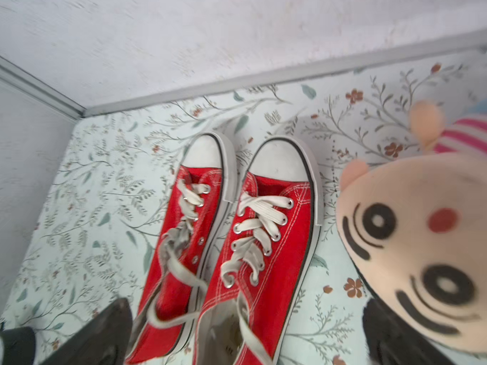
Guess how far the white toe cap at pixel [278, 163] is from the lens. approximately 25.6cm
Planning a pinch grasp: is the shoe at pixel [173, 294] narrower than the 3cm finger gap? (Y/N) N
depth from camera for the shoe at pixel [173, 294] approximately 24.2cm
